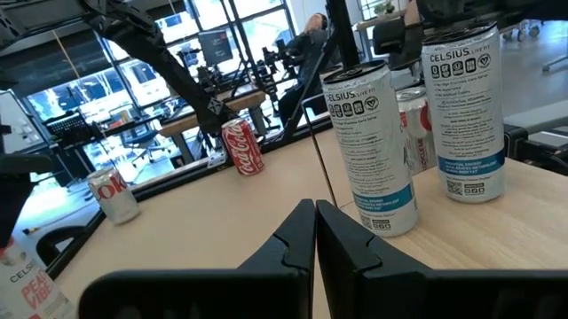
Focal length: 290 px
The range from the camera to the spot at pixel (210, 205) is 0.600m.
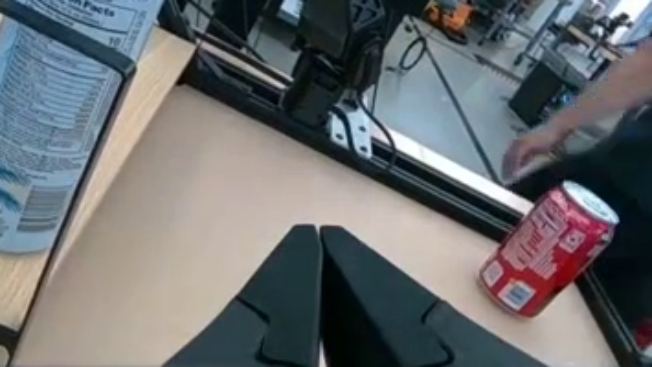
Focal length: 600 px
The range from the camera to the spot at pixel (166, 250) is 0.397m.
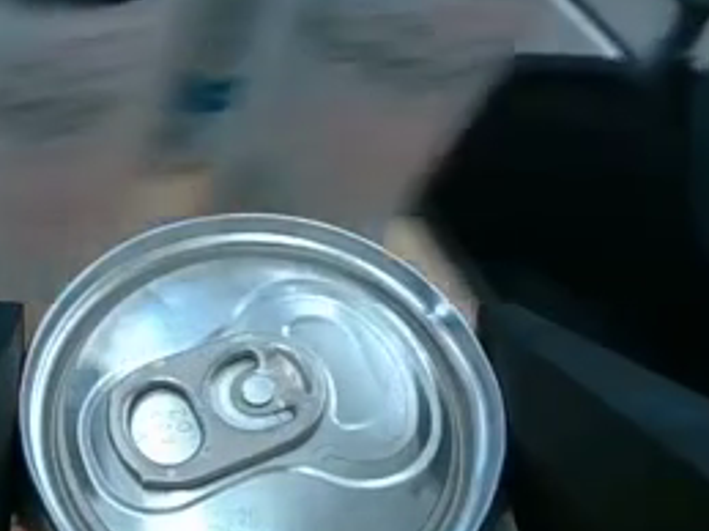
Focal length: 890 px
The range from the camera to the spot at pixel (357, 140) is 0.211m.
